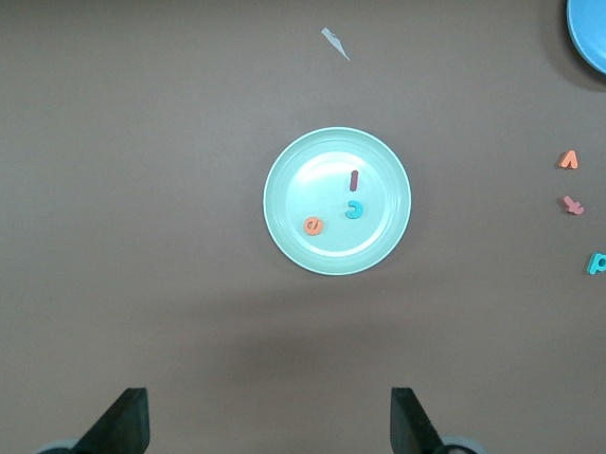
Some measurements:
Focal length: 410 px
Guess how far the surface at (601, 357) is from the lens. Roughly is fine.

59 centimetres

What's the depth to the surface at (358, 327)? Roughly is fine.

59 centimetres

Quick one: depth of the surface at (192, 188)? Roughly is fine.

57 centimetres

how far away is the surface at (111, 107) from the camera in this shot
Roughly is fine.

56 centimetres

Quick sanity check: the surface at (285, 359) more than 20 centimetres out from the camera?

yep

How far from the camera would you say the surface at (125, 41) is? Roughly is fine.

56 centimetres

